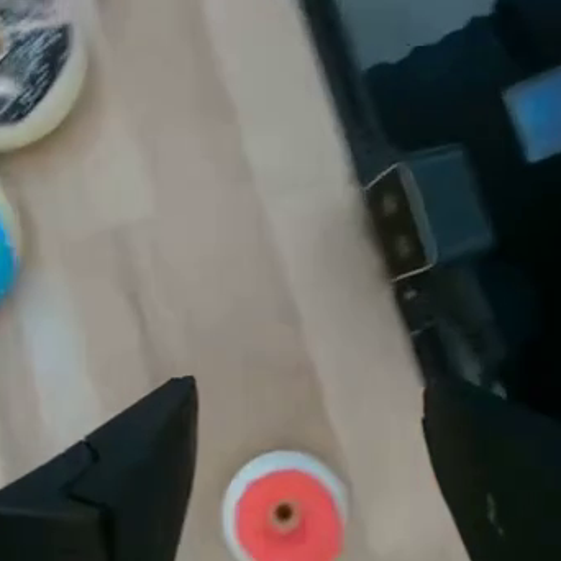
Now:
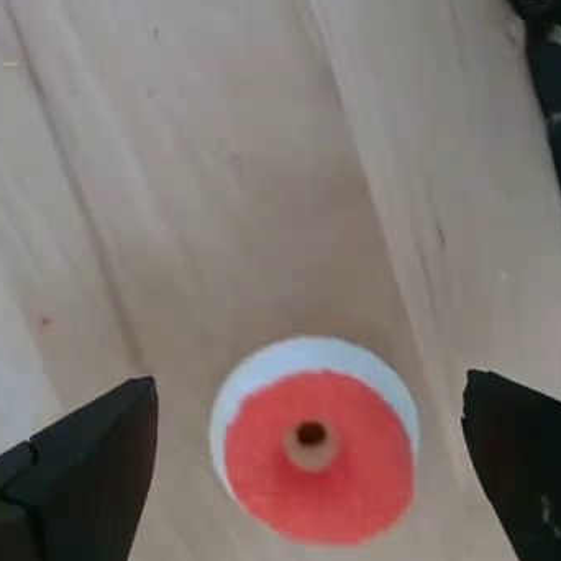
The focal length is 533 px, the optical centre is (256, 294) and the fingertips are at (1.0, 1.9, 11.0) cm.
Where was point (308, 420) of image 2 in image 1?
[282, 502]
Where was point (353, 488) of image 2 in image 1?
[308, 543]
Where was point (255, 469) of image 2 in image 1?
[253, 534]
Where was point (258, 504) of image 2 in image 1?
[256, 554]
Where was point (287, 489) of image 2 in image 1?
[272, 545]
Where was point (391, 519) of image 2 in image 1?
out of view
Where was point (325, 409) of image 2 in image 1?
[292, 493]
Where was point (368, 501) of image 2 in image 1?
[317, 551]
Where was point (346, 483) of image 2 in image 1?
[305, 540]
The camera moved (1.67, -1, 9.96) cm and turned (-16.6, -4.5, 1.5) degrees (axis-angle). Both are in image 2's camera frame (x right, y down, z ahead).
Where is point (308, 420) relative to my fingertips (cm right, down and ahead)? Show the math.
Match in image 1: (282, 502)
Lens distortion: small
Without the rotation = (282, 502) rotated by (16.6, 4.5, -1.5) degrees = (325, 338)
Disparity in y = 338 - 420 = -82 px
Pixels from centre = 338 - 294 = 44 px
Depth = (focal length · move down - pixels from centre · move ahead) / disparity = (533 · (-1) - 44 · 9.96) / (-82) = (-533 - 438.24) / (-82) = -971.24 / (-82) = 11.8 cm
Right of the camera = (x - centre x) · depth / focal length = (308 - 256) · 11.8 / 533 = 1.2 cm
Down from the camera = (y - centre y) · depth / focal length = (420 - 294) · 11.8 / 533 = 2.8 cm
Offset = (right, down, depth) - fingertips = (1.2, 2.8, 11.8) - (1.0, 1.9, 11.0) = (0.2, 0.9, 0.8) cm
Between the fingers? maybe
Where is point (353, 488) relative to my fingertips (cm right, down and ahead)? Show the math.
Match in image 1: (308, 543)
Lens distortion: small
Without the rotation = (308, 543) rotated by (16.6, 4.5, -1.5) degrees = (349, 373)
Disparity in y = 373 - 488 = -115 px
Pixels from centre = 373 - 294 = 79 px
Depth = (focal length · move down - pixels from centre · move ahead) / disparity = (533 · (-1) - 79 · 9.96) / (-115) = (-533 - 786.84) / (-115) = -1319.84 / (-115) = 11.5 cm
Right of the camera = (x - centre x) · depth / focal length = (353 - 256) · 11.5 / 533 = 2.1 cm
Down from the camera = (y - centre y) · depth / focal length = (488 - 294) · 11.5 / 533 = 4.2 cm
Offset = (right, down, depth) - fingertips = (2.1, 4.2, 11.5) - (1.0, 1.9, 11.0) = (1.1, 2.3, 0.5) cm
Between the fingers? no
